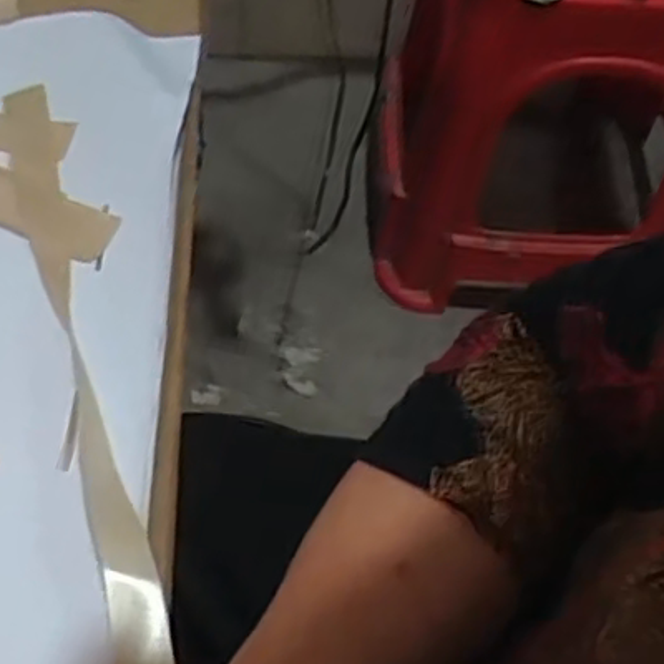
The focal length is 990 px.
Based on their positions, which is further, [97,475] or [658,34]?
[658,34]

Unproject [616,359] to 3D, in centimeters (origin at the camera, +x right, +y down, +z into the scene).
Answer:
(9.9, 1.0, 34.7)

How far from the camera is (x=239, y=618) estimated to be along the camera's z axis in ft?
1.854

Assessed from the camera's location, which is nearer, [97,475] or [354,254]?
[97,475]

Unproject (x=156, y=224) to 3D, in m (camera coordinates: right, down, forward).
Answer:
(-0.091, -0.056, 0.515)

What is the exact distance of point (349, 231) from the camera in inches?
53.22

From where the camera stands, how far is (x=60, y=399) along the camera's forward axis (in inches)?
18.17

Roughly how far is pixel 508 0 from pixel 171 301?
0.622 metres

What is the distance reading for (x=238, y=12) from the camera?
4.583 ft

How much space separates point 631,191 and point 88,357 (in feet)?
3.843

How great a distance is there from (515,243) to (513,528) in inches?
37.94

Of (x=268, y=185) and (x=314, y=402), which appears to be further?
(x=268, y=185)

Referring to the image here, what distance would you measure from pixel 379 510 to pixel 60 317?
0.216m

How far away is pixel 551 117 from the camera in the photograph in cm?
138.1

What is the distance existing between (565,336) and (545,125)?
1086 millimetres

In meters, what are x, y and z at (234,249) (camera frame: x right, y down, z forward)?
(-0.134, -0.113, 1.368)

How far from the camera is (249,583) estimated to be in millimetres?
571

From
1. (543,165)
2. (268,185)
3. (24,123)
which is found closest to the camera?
(24,123)

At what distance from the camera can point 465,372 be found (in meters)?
0.383

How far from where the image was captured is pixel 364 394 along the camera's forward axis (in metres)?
1.307

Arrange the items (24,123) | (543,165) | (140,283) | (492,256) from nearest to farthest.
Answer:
(140,283) < (24,123) < (492,256) < (543,165)

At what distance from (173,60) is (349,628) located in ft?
1.260

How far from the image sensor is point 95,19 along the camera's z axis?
59.5 centimetres
